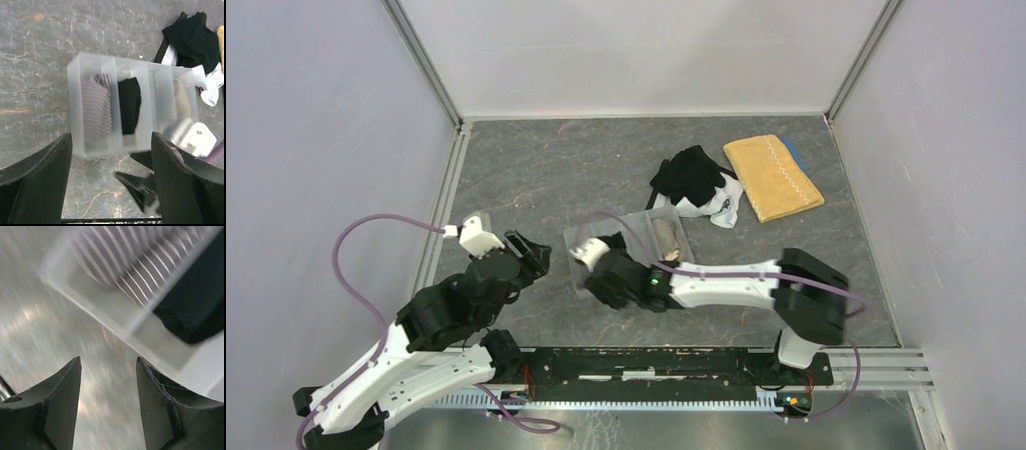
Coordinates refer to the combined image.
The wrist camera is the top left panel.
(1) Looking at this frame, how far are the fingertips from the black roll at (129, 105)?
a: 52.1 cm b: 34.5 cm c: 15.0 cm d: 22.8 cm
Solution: d: 22.8 cm
